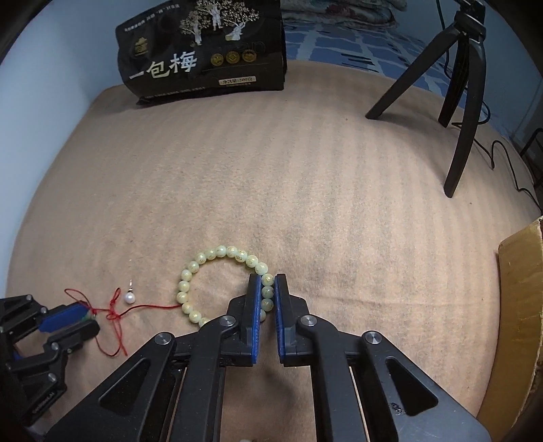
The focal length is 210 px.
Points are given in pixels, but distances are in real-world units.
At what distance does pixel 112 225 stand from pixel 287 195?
6.34 inches

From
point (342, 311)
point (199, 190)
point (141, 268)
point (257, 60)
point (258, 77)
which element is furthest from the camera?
point (258, 77)

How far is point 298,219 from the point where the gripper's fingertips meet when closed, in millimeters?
47

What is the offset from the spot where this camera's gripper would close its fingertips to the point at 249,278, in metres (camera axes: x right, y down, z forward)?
(-0.011, -0.007, -0.015)

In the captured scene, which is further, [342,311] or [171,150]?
[171,150]

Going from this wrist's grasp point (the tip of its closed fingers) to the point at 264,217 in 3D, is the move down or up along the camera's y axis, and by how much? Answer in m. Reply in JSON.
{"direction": "up", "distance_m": 0.042}

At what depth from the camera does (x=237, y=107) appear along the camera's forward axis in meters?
0.209

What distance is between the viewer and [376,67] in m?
0.274

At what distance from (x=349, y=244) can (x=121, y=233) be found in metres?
0.183

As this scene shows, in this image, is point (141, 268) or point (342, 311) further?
point (141, 268)

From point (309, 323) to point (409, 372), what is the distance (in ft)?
0.149

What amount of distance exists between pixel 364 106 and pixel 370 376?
0.250 metres

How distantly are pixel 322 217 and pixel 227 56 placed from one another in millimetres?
212

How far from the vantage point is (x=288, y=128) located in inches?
7.23

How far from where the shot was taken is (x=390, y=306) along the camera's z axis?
4.25 inches

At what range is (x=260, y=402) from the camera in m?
0.091

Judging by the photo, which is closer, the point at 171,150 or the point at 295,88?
the point at 171,150

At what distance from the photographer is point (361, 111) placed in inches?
7.52

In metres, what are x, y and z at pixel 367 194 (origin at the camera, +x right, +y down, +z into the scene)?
(0.076, -0.023, 0.144)

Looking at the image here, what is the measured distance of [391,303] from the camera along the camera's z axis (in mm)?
109

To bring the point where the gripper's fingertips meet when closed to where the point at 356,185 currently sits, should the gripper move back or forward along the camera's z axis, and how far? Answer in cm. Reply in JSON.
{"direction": "forward", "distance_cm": 1.9}

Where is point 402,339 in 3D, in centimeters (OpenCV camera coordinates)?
(8.5, 7.1, 9.7)

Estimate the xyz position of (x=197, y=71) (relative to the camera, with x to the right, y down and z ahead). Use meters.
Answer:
(-0.086, -0.192, 0.197)

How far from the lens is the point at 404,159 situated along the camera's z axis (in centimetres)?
15.7

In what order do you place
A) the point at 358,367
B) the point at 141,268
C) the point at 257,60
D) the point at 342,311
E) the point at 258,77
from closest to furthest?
the point at 358,367
the point at 342,311
the point at 141,268
the point at 257,60
the point at 258,77

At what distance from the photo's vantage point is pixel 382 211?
137 millimetres

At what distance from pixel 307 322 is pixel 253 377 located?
0.196 feet
